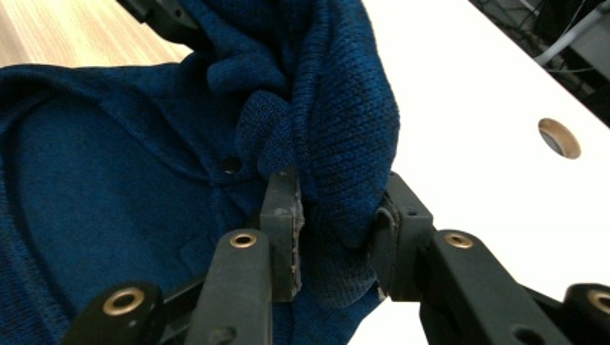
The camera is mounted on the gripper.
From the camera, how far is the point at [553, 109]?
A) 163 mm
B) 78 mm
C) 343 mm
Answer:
C) 343 mm
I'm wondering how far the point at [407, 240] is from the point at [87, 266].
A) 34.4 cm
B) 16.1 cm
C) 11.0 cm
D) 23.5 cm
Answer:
B) 16.1 cm
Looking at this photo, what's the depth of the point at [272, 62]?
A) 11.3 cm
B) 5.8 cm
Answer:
A) 11.3 cm
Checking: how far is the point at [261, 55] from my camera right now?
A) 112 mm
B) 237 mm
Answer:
A) 112 mm
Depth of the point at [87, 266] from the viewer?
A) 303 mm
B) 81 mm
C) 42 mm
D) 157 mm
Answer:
D) 157 mm
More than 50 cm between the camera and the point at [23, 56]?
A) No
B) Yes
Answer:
A) No
